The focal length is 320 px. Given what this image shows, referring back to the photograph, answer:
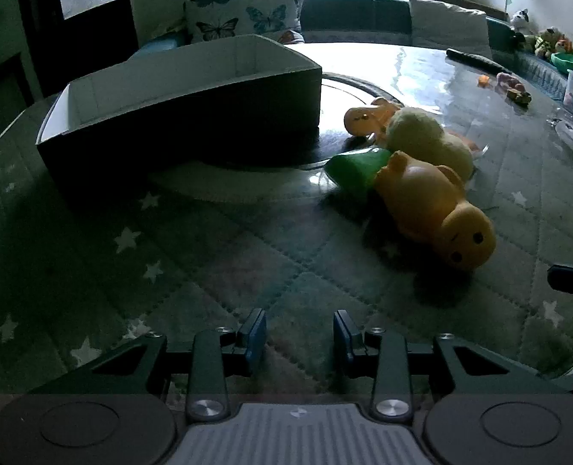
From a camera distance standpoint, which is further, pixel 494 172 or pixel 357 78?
pixel 357 78

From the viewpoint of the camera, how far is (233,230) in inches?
9.05

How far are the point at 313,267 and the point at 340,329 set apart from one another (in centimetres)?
8.2

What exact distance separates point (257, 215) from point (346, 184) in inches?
2.80

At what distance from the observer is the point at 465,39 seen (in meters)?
1.50

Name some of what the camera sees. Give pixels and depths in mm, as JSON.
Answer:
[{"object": "small orange toy", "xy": [365, 117], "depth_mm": 285}, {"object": "orange rubber animal", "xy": [439, 213], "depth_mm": 187}, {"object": "green cup", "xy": [353, 170], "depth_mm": 228}, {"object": "pale yellow plush", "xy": [426, 140], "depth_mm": 227}]

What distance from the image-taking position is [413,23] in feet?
5.03

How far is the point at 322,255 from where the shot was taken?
0.698ft

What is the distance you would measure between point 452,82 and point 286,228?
43.2cm

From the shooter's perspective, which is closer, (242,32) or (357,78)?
(357,78)

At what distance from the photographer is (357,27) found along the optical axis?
1591 mm

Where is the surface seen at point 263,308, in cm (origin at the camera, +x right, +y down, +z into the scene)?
(-1.4, 4.5, 18.7)

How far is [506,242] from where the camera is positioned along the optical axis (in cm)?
21.3

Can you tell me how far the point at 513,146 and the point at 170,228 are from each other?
38.7cm

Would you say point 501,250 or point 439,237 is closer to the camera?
point 439,237

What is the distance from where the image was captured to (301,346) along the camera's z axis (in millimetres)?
169

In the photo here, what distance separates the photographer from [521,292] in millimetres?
182

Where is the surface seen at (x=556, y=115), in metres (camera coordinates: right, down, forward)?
(0.464, -0.209, 0.373)
